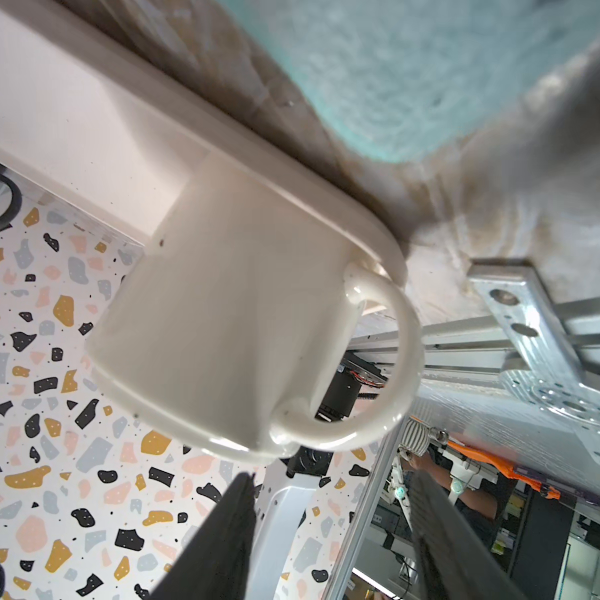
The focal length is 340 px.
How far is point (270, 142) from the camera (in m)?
0.10
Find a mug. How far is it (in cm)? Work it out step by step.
Position in the image: (218, 340)
Edges: (140, 260), (394, 425)
Span in pixels = sqrt((394 - 140)^2 + (425 - 260)^2) = 303 px
True span: about 9.0 cm
Distance = focal length * true span / span in pixels = 340 * 9.0 / 303 = 10.1 cm
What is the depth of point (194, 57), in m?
0.09
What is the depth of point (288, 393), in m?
0.10
